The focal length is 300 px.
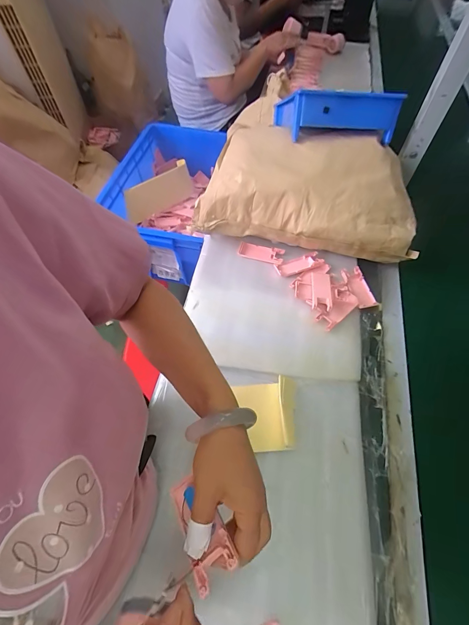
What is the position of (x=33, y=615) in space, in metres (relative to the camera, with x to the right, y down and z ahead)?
(-0.122, 0.184, 0.182)

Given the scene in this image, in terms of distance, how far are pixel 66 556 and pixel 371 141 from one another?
77.2 cm

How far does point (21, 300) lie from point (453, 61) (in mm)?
743

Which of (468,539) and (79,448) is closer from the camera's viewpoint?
(79,448)

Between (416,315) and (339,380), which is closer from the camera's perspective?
(339,380)

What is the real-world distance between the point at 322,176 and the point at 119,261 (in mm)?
451

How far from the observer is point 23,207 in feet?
0.64

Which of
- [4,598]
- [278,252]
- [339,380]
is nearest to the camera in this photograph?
[4,598]

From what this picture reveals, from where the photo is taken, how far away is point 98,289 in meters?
0.27

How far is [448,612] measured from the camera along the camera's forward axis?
795 millimetres

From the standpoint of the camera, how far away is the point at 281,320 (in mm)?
603

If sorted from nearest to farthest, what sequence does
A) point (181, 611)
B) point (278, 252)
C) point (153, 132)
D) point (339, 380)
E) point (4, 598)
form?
point (4, 598) → point (181, 611) → point (339, 380) → point (278, 252) → point (153, 132)

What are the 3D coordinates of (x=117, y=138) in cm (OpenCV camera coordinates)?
(-77.2, -114.7, 197.2)

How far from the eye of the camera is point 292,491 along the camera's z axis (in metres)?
0.47

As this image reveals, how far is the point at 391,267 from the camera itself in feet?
2.18

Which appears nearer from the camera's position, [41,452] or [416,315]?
[41,452]

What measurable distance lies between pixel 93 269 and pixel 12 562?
206mm

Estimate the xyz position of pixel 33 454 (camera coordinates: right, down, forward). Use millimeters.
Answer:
(-130, 92, 193)

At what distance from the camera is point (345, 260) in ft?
2.28

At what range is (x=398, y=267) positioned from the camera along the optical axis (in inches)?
25.97

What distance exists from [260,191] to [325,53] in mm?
1135

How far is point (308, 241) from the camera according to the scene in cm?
63.1

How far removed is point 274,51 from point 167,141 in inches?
21.02
